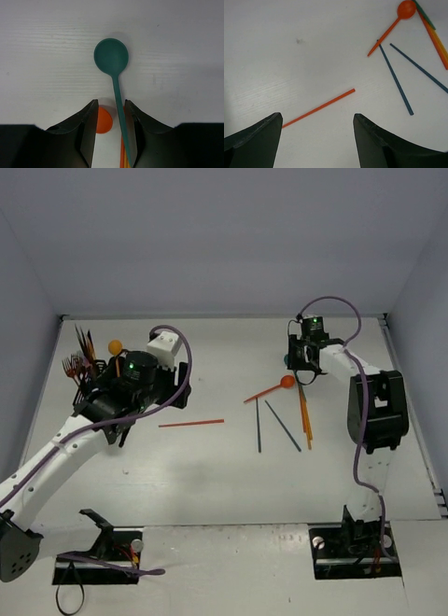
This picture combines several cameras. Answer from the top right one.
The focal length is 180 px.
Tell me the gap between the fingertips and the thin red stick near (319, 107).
~21.7 cm.

